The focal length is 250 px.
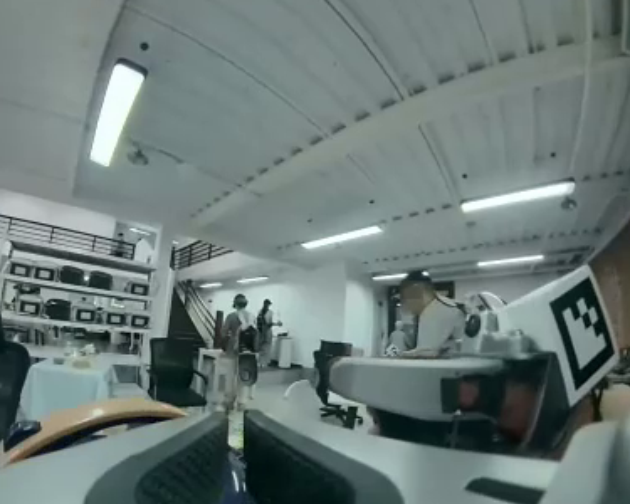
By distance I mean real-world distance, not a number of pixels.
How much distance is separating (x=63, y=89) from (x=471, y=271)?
6.83 meters

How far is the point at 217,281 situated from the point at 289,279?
169.6 centimetres

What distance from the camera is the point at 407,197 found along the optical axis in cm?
328.9

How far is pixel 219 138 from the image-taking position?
2160mm

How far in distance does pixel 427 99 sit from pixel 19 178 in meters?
4.23

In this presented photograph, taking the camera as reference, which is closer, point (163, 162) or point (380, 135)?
point (380, 135)

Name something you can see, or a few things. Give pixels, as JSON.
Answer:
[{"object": "handle", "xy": [96, 417]}]

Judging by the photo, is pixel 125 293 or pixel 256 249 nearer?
pixel 125 293

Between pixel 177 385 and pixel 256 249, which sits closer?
pixel 177 385

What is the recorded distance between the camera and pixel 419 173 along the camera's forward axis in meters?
2.81

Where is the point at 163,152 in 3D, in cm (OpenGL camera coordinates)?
(-142.4, 105.7, -217.5)

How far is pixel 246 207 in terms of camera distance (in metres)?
3.40

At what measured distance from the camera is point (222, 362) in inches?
118.99

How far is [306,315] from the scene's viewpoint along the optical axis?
5114mm

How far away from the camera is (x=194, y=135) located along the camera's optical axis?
2.06 m

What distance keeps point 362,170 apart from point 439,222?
68.56 inches

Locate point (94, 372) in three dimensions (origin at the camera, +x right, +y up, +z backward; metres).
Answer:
(-1.686, -0.930, -1.342)

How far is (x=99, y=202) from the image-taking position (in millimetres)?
2592
